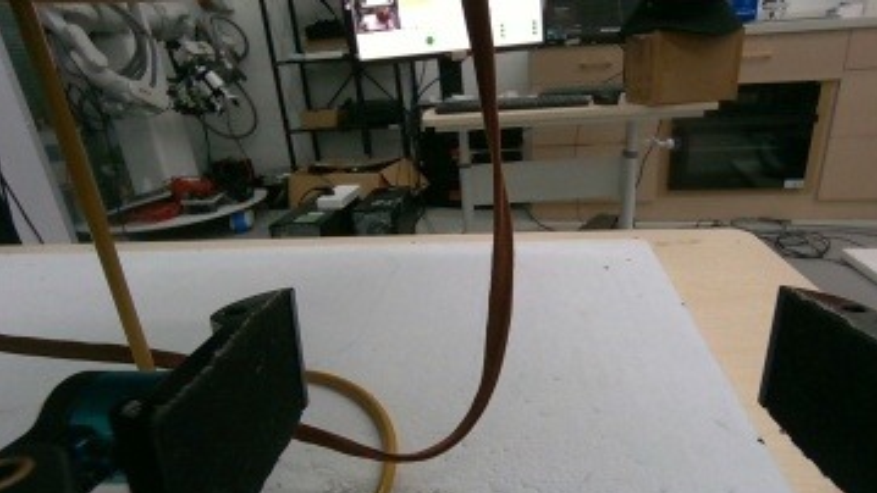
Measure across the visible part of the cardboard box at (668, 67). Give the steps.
Physical size ≈ 29.5 cm
Endpoints: (625, 69), (738, 66)
Apparent size = √((738 − 625)² + (69 − 66)²) = 113 px
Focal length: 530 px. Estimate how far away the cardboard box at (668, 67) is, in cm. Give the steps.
Distance = focal length × physical size / apparent size = 530 × 29.5 / 113 = 138.4 cm
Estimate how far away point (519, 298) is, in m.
0.37
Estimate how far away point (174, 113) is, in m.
3.04
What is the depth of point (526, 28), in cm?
169.4
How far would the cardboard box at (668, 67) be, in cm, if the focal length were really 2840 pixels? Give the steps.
Distance = focal length × physical size / apparent size = 2840 × 29.5 / 113 = 741.4 cm
